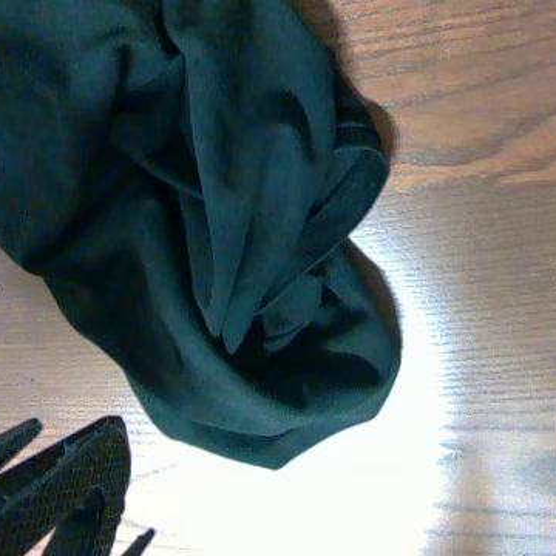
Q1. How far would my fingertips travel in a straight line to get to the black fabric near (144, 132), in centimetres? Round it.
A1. 23 centimetres.

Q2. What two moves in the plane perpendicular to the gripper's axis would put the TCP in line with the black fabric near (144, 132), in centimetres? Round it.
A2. 11 centimetres to the left, 3 centimetres up.

